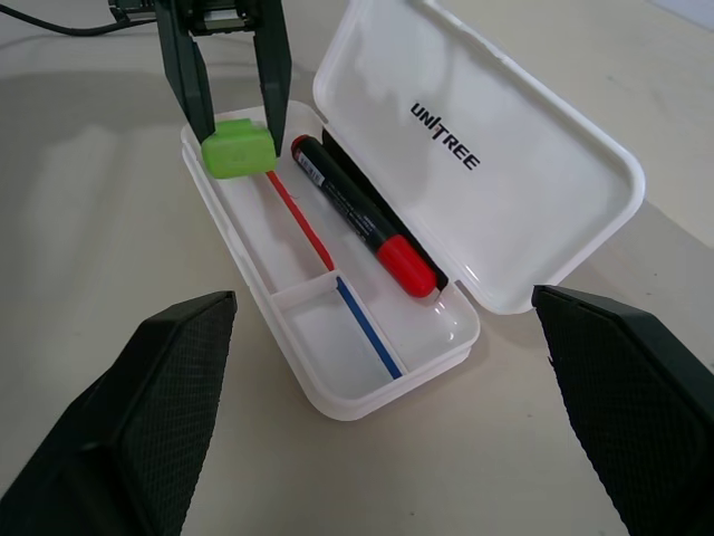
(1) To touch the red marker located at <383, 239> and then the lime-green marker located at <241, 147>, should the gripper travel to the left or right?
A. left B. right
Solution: A
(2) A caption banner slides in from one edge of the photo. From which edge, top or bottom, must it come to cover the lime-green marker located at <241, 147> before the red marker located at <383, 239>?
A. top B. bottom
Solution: A
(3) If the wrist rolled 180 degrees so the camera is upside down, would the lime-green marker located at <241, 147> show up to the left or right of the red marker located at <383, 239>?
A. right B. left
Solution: A
